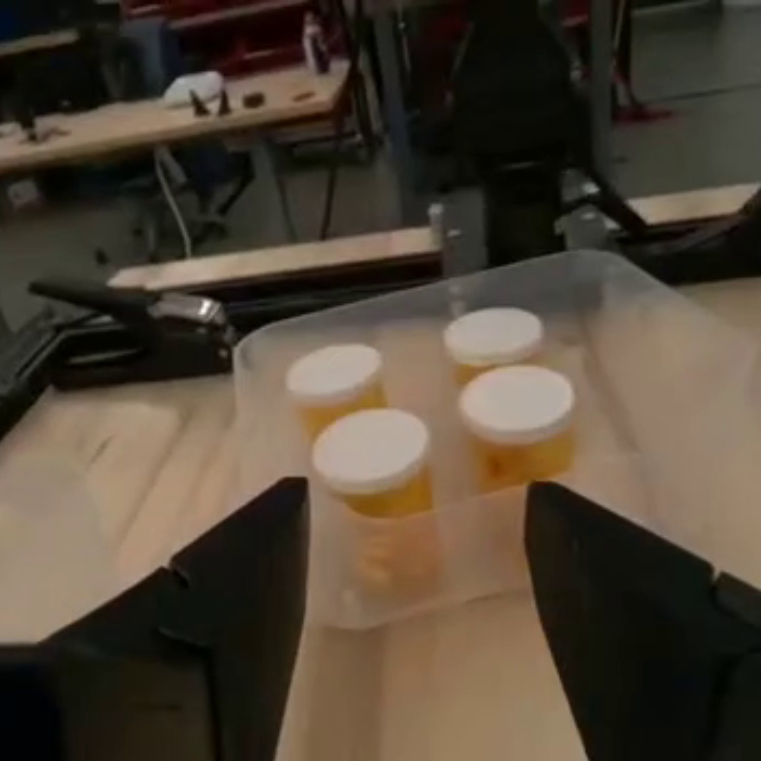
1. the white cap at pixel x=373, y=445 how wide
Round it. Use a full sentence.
Measured across, the white cap at pixel x=373, y=445 comes to 4 centimetres.
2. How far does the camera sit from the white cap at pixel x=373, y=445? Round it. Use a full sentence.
The white cap at pixel x=373, y=445 has a depth from the camera of 27 centimetres.
